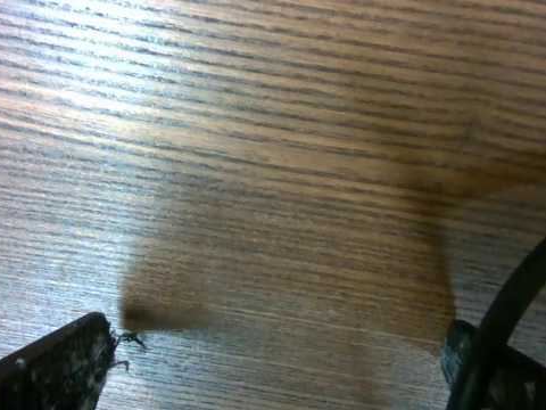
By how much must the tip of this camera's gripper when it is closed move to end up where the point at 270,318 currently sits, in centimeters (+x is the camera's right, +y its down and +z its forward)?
(-0.2, -0.3, 0.5)

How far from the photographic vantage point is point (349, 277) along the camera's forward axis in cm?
9.5

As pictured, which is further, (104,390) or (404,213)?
(104,390)

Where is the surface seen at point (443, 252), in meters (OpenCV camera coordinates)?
(0.043, 0.012, 0.091)

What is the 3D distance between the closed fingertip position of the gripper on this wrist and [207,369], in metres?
0.026

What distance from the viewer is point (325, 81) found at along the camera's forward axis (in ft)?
0.274

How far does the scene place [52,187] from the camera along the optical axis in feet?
0.313

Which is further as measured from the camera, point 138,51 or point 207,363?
point 207,363

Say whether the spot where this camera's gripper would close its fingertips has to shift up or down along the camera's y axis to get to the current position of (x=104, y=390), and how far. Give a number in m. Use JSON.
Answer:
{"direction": "down", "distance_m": 0.021}

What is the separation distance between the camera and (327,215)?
0.299ft

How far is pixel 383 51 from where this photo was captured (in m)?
0.081

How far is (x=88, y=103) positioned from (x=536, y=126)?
0.344ft

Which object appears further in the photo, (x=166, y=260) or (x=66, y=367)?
(x=166, y=260)

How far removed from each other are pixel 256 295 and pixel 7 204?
70 mm

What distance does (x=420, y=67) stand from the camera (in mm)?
81

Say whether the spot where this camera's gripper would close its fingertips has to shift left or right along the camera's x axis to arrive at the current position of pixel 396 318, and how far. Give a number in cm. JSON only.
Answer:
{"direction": "right", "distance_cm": 3.1}

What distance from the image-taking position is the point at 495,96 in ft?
0.266

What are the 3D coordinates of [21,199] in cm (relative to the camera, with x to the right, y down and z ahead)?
(-6.6, -0.1, 9.7)

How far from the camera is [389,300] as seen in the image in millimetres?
96

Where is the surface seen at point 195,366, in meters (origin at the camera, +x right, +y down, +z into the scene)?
(-0.022, 0.046, 0.106)

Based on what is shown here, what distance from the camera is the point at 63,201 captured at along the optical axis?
0.315ft

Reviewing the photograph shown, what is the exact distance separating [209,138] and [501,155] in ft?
0.225

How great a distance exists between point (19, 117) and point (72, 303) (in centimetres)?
5.1

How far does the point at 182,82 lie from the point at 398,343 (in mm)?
87

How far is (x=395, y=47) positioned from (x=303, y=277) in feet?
0.193
